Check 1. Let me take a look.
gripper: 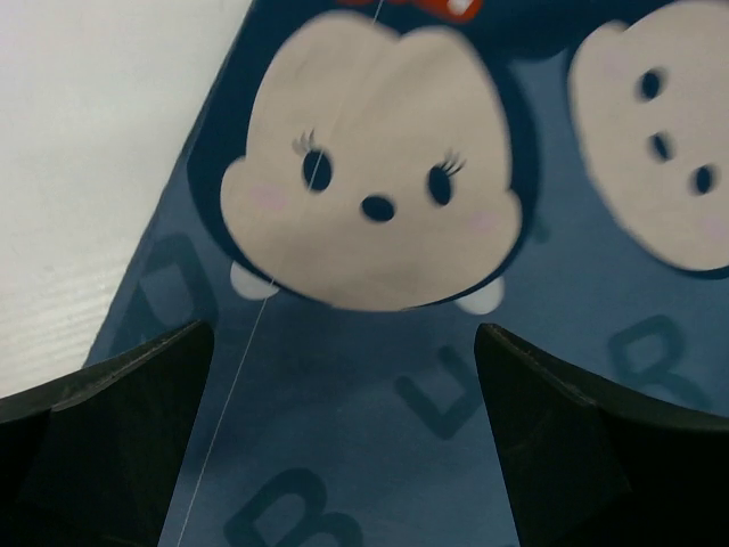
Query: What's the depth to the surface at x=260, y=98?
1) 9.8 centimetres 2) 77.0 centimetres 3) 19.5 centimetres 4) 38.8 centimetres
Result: 3
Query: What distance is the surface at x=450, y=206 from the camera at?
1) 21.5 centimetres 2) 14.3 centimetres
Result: 1
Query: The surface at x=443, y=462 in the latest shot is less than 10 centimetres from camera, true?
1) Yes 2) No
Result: 2
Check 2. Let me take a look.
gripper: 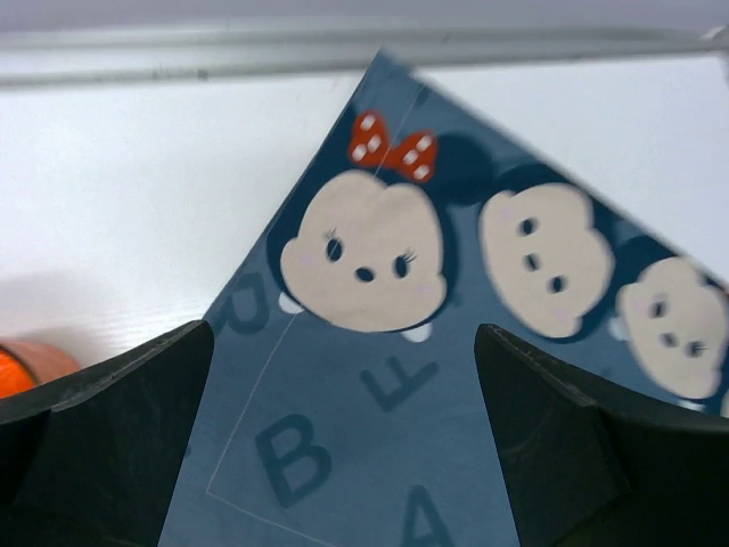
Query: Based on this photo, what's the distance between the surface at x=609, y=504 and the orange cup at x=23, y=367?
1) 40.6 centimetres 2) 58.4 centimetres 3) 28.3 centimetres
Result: 3
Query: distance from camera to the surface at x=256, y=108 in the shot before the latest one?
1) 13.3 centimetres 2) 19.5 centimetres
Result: 2
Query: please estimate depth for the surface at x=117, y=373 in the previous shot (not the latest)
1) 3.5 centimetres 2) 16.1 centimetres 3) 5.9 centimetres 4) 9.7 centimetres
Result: 4
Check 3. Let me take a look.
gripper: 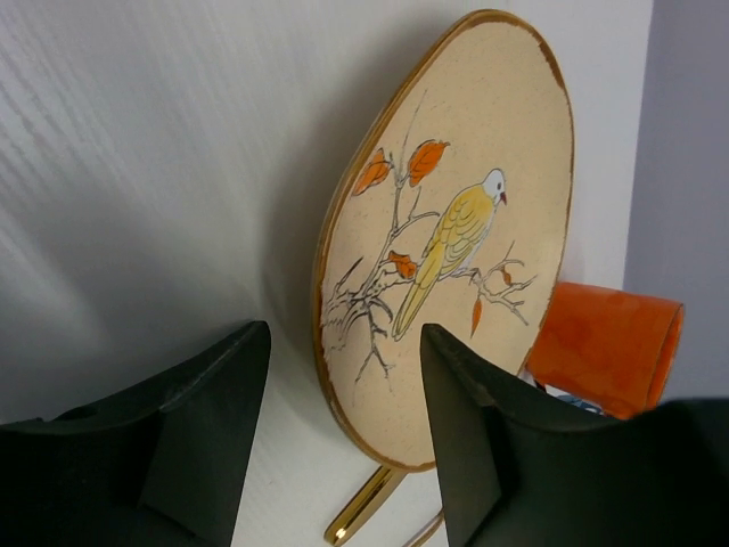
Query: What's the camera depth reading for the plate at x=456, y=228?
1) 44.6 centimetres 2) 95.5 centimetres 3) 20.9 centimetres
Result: 3
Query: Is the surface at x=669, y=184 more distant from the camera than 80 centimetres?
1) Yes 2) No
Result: 2
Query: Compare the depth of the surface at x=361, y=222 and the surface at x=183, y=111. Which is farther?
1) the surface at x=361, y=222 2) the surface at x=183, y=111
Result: 1
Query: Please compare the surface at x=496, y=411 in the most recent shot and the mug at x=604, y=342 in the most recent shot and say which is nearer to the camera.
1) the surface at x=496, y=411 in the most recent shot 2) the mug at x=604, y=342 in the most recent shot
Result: 1
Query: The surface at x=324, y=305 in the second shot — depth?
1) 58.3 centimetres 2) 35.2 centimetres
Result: 2
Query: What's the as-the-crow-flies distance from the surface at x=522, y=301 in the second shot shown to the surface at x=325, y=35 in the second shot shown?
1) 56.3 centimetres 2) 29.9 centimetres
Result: 2
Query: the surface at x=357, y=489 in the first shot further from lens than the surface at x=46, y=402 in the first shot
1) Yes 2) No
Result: 1
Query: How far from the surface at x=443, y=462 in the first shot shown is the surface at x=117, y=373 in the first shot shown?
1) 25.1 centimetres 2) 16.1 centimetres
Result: 2
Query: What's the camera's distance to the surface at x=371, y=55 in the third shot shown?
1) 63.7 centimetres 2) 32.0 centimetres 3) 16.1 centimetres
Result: 3
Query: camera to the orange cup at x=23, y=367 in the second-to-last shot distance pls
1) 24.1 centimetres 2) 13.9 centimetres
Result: 1
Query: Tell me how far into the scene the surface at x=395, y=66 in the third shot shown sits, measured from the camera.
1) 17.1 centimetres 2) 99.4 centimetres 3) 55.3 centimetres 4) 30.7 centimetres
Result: 1
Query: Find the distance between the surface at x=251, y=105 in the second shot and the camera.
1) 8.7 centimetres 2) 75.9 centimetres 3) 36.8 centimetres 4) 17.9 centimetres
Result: 3
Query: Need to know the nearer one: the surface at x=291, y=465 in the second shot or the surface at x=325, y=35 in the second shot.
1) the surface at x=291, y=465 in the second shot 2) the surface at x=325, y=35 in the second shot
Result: 1
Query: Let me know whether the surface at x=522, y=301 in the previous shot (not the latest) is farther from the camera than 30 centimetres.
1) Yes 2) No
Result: 1
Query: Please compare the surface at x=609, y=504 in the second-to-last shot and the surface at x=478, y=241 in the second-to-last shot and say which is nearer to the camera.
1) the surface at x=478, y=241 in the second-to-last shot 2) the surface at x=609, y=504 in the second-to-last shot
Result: 2
